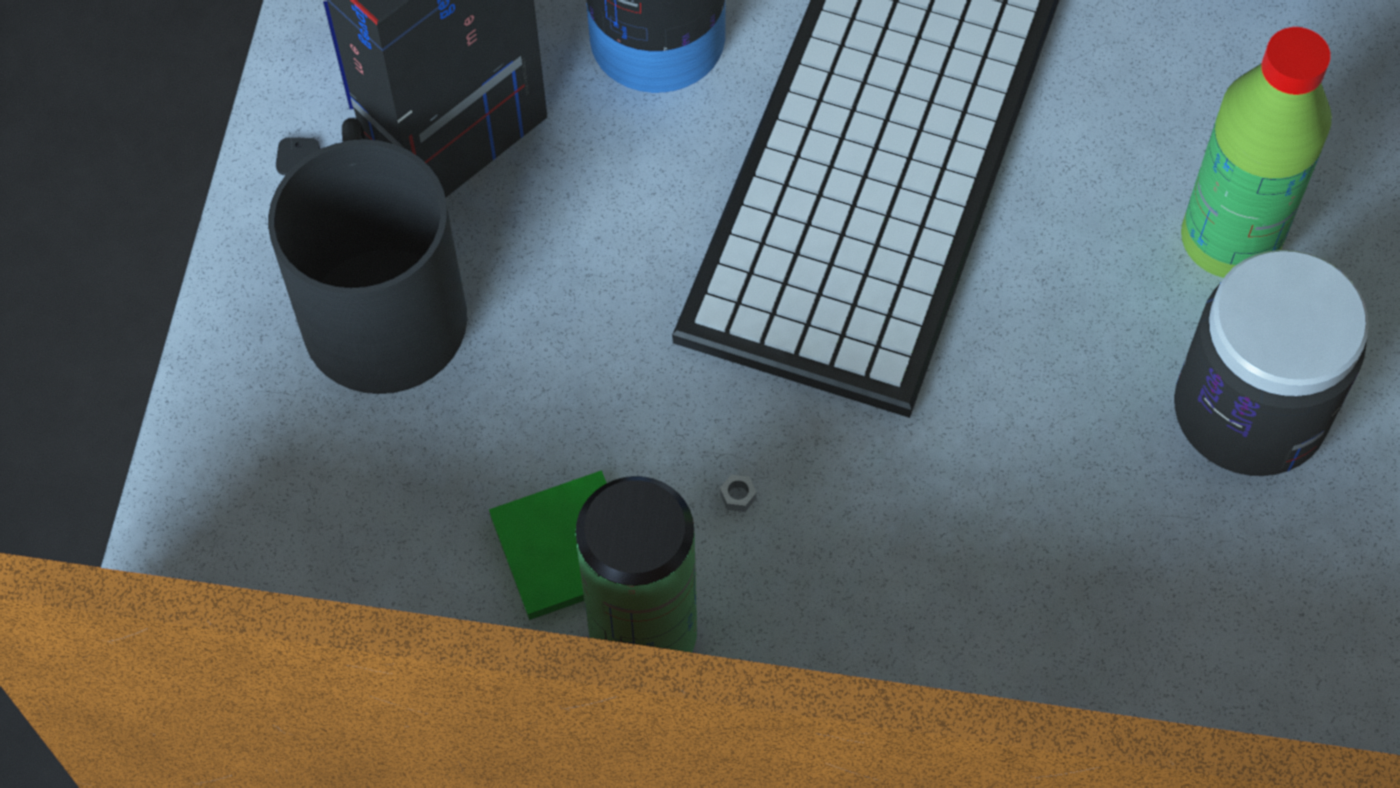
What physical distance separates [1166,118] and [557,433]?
380mm

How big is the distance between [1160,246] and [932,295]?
130mm

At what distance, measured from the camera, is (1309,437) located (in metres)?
1.207

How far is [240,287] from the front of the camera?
129.9 cm

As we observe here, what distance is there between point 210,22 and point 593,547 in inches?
59.95

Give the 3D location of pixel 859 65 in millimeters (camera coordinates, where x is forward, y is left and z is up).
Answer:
(1338, -87, 179)

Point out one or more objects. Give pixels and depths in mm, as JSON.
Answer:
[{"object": "can", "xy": [638, 564], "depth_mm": 1081}, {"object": "jar", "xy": [1271, 362], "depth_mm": 1157}]

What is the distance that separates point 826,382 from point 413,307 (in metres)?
0.216

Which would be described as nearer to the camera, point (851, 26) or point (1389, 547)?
point (1389, 547)

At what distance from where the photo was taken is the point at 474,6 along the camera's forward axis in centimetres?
120.8

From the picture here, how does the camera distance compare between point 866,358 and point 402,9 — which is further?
point 866,358

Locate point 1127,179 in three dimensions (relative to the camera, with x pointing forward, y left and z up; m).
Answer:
(1.324, -0.231, 0.116)

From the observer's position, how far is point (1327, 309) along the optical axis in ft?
3.836

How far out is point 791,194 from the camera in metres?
1.302

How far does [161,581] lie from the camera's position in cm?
102.9

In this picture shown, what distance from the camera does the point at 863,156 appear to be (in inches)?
51.64

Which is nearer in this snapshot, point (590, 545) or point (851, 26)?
point (590, 545)

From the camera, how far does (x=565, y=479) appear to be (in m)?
1.247
